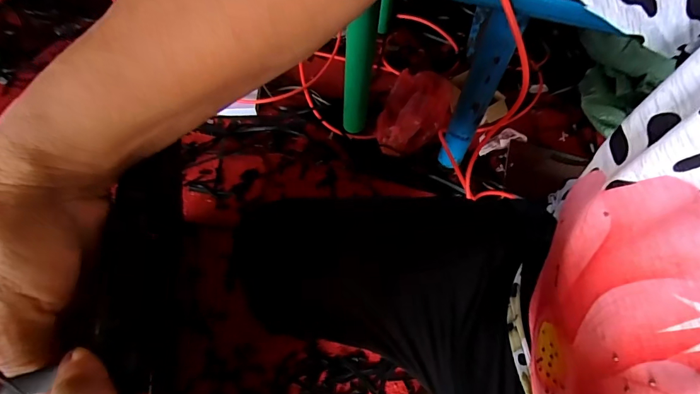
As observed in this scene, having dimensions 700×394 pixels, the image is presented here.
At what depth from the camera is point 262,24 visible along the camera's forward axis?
152mm

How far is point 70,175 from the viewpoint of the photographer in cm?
15.4

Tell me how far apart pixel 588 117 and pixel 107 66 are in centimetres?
119.5

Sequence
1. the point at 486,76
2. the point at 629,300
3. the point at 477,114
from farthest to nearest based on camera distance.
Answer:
the point at 477,114
the point at 486,76
the point at 629,300

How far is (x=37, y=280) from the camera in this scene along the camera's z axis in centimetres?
14.1

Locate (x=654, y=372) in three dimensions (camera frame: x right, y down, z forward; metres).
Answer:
(0.122, 0.070, 0.150)

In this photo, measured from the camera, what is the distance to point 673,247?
15.0 centimetres

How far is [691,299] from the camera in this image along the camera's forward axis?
5.67 inches

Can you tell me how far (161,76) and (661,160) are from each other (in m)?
0.208

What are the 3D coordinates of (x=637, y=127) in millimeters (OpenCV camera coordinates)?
(137, -33, 179)

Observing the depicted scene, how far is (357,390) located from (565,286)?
583 millimetres

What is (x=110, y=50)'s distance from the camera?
0.478 ft

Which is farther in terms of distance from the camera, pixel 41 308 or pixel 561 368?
pixel 561 368

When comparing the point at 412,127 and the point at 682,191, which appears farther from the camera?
the point at 412,127

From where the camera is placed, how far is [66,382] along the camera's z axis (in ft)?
0.418

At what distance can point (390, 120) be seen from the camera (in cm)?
96.5

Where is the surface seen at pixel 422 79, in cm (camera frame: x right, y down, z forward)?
(19.6, -31.7, 101.0)

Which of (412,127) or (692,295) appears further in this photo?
(412,127)

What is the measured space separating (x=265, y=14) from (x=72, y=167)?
10.1 cm

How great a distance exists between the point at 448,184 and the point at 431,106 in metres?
0.202

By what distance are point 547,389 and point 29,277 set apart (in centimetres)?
25.1

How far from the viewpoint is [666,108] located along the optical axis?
0.165 metres

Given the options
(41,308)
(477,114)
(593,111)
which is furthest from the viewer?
(593,111)
